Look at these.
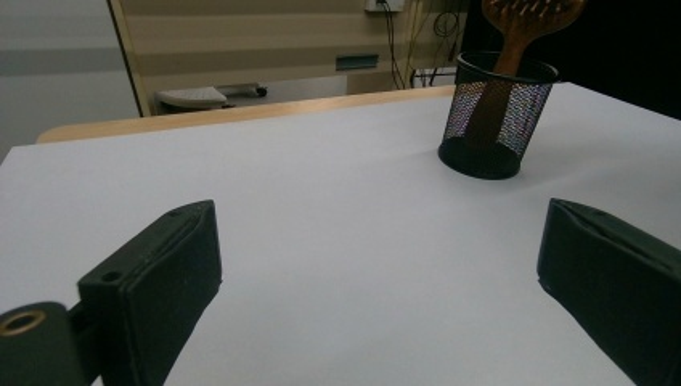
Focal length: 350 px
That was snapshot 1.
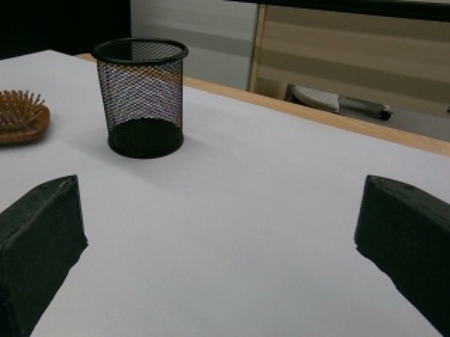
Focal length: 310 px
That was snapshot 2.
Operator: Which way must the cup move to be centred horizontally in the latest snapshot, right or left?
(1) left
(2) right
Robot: (2)
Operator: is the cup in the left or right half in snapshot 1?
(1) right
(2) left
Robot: (1)
